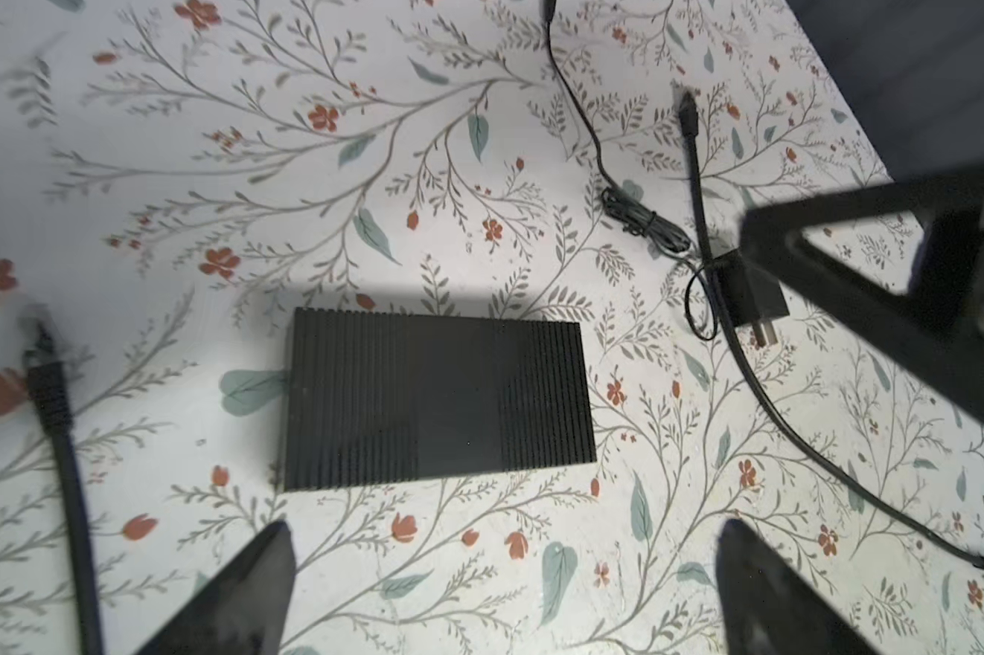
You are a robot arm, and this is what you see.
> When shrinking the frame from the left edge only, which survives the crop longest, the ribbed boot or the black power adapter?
The black power adapter
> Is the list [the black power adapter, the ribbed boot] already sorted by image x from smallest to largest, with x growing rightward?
No
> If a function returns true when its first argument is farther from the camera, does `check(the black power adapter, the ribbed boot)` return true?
Yes
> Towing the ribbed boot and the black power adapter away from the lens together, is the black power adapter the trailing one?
No
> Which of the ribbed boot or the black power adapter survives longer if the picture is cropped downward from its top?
The ribbed boot
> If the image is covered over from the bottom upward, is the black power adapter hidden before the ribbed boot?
No
